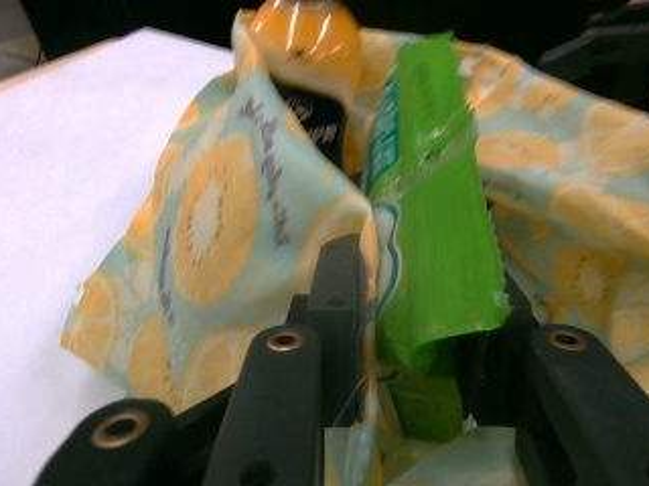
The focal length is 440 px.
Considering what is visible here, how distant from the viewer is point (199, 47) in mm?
496

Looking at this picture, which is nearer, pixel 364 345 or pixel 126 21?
pixel 364 345

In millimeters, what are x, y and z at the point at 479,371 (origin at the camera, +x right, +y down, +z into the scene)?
(28, 24, 78)

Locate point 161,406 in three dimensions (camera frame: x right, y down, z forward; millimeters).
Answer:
(-22, 23, 62)

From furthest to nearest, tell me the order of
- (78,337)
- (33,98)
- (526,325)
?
(33,98)
(78,337)
(526,325)

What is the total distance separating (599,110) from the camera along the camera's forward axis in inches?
7.32

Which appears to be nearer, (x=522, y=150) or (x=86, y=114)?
(x=522, y=150)

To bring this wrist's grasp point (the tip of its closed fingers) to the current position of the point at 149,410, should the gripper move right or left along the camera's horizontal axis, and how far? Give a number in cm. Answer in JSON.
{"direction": "left", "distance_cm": 4.3}

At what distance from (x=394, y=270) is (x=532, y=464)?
0.139 feet

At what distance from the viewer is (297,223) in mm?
115

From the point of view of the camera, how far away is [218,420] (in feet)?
0.228

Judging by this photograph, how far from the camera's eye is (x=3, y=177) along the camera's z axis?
32.4cm

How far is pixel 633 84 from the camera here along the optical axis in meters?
0.265

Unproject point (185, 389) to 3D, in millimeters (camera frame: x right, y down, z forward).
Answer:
(-42, 45, 137)

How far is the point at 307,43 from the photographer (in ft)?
0.662

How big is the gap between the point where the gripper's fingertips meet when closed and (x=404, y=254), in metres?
0.024

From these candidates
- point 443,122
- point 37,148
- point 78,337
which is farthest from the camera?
point 37,148

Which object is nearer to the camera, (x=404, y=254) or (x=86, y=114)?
(x=404, y=254)

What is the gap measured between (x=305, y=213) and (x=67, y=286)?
204mm

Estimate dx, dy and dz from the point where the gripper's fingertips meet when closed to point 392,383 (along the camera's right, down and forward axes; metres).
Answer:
(-0.005, 0.022, -0.022)

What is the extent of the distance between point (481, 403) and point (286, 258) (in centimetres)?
5.9

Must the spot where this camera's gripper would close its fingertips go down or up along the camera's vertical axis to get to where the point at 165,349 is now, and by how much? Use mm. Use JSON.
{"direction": "down", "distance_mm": 33}

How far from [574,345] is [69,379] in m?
0.227

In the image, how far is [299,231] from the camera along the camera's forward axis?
114mm

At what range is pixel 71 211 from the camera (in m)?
0.302

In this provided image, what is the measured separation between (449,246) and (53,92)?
442mm

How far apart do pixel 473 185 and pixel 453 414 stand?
4.9 centimetres
